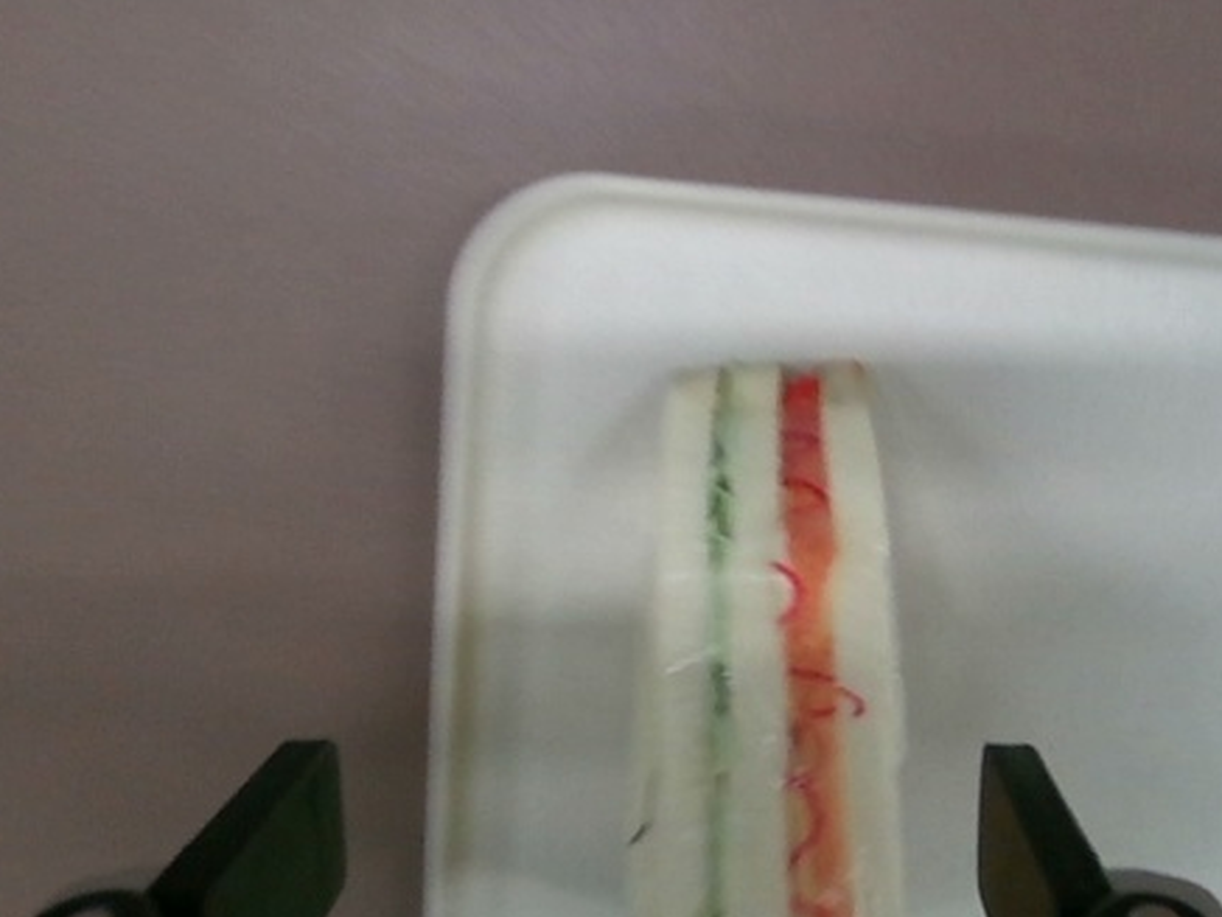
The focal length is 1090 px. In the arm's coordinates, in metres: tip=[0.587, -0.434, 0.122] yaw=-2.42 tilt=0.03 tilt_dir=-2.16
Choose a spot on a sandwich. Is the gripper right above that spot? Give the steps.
Sandwich: pixel (774, 674)
Spot straight below the gripper: (682, 609)
Gap right in the picture ≈ 0.018 m
Gap up in the picture ≈ -0.009 m
Picture right, in the arm's axes = (cos(yaw), sin(yaw)) = (cos(-2.42), sin(-2.42)) = (-0.751, -0.661)
Picture up, in the arm's axes = (-sin(yaw), cos(yaw)) = (0.661, -0.751)
Move = gap right * picture right + gap up * picture up = 0.018 * (-0.751, -0.661) + (-0.009) * (0.661, -0.751) = (-0.019, -0.005) m
Goal = tip + move = (0.587, -0.434) + (-0.019, -0.005) = (0.568, -0.439) m
Length of the move = sqrt((-0.019)^2 + (-0.005)^2) = 0.01965 m
Lined up (within 0.02 m)? 0.01965 < 0.02, so yes
